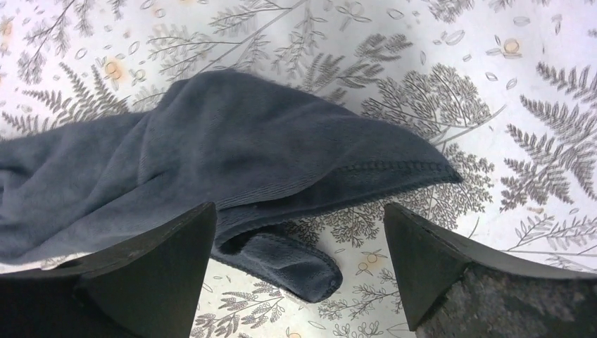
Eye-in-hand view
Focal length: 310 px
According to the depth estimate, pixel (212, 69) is 21.1 centimeters from the camera.
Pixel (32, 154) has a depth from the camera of 23.6 centimeters.
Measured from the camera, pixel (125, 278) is 7.4 centimeters away.
